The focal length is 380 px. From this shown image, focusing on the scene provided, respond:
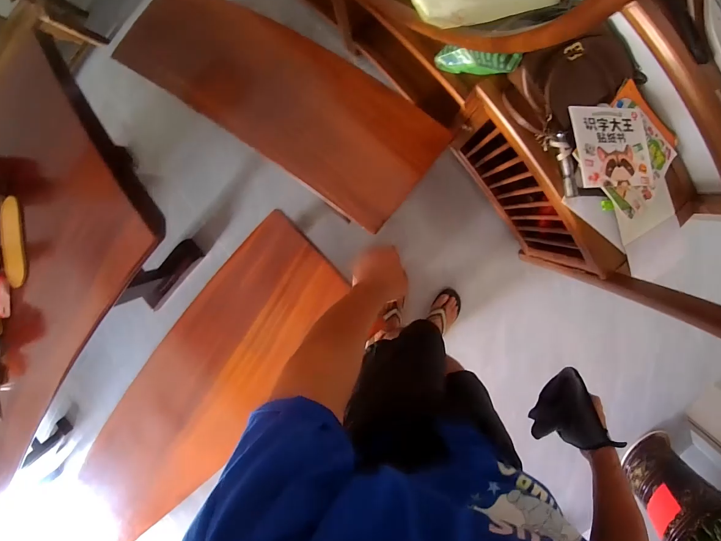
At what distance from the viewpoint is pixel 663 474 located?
1057 millimetres

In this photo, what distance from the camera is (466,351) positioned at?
132.4 cm

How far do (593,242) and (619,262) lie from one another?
7.5 cm

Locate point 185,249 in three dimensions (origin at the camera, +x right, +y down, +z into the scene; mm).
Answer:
(-668, -93, 1328)

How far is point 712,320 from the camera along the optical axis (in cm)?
42.1

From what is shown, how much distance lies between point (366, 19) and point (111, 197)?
980 mm

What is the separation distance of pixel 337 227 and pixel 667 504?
1.777m

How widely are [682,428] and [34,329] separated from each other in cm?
269.3

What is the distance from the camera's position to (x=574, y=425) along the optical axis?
0.487 m

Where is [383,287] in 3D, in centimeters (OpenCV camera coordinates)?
(3.4, 2.5, 57.2)

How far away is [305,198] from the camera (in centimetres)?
135.0

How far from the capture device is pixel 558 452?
1.334 m

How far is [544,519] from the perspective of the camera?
0.925ft

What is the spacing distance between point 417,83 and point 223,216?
2.671 feet

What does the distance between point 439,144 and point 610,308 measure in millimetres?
994

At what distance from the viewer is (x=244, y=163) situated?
1291 mm

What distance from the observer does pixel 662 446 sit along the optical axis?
118.5 cm

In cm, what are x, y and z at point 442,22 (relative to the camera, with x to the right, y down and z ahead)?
(14.2, -46.2, 57.1)
